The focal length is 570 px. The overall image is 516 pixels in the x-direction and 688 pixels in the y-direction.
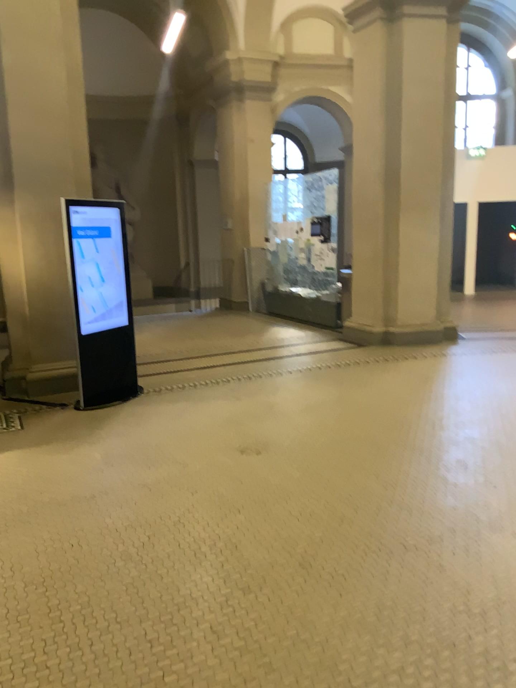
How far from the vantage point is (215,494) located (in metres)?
3.30

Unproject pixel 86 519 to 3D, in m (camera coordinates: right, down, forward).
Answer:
(-0.92, 0.98, 3.05)

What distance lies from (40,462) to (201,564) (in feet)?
5.71

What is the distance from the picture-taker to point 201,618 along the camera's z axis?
225 cm

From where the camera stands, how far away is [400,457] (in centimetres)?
377

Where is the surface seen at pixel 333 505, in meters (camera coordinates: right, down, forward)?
(0.42, 0.93, 3.12)

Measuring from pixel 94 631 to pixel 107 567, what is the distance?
427 mm

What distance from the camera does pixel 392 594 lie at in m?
2.36

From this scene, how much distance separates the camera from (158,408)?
496cm

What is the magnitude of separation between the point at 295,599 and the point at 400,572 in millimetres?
502

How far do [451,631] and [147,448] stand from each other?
2448mm

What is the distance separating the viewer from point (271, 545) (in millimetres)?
2744

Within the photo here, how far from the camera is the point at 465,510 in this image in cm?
305

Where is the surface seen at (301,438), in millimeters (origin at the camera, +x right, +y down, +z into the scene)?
(323, 743, 4156)

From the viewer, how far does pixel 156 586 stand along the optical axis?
2.46 metres

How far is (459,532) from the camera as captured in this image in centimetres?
283
